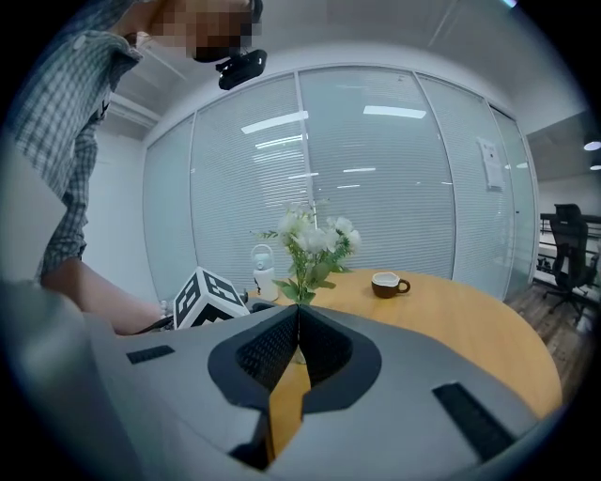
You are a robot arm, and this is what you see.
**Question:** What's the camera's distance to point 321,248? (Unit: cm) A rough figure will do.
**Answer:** Approximately 23 centimeters.

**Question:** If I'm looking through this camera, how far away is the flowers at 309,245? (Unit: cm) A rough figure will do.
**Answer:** Somewhere near 23 centimeters.

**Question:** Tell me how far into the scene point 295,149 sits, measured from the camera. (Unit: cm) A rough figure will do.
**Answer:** Roughly 89 centimeters from the viewpoint.

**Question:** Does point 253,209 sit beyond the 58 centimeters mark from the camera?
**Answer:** Yes.

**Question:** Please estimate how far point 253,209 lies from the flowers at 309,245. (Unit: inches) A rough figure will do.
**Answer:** My estimate is 34 inches.

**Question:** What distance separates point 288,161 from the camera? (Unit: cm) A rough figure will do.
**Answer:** I'd say 90 centimeters.

